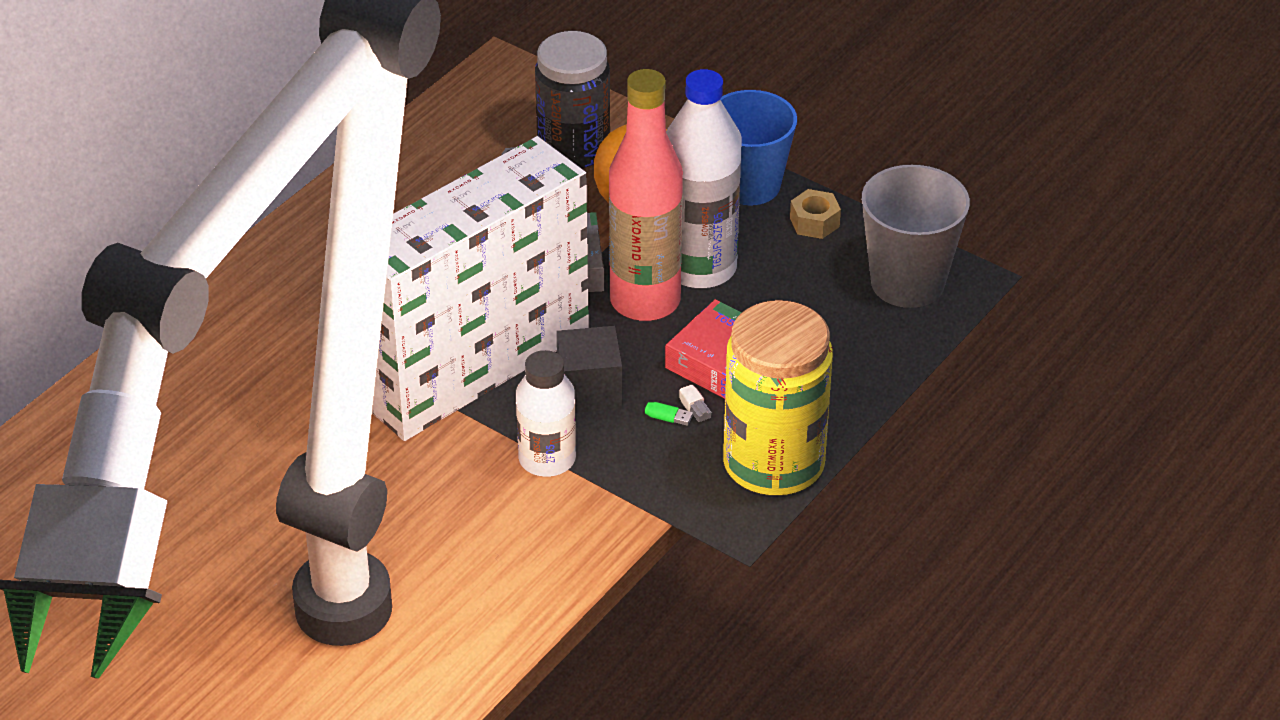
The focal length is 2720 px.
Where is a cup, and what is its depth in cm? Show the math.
Position in the image: (761, 141)
Edges: (755, 90), (774, 196)
Size in the image = √((774 - 755)² + (196 - 90)²) = 108 px
Actual size ≈ 9.5 cm
Distance = focal length · actual size / size in the image = 2720 · 9.5 / 108 = 239.3 cm
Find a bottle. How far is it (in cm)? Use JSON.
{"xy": [707, 182], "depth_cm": 223.5}
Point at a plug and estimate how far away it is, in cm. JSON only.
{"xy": [694, 403], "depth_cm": 220.0}
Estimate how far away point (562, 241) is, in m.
2.183
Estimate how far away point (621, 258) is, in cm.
224.9
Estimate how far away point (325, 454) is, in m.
1.929
